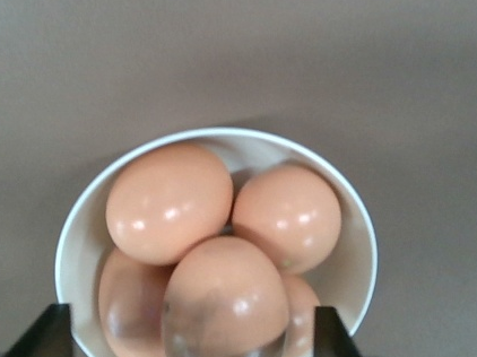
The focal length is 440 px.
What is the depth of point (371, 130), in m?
0.19
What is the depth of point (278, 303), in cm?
14.5
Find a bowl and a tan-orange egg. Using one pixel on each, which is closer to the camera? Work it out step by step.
Bowl: pixel (344, 280), depth ≈ 18.1 cm
Tan-orange egg: pixel (286, 210), depth ≈ 15.8 cm
Depths: 15.8 < 18.1
Closer to the camera: tan-orange egg
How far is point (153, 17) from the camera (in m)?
0.17
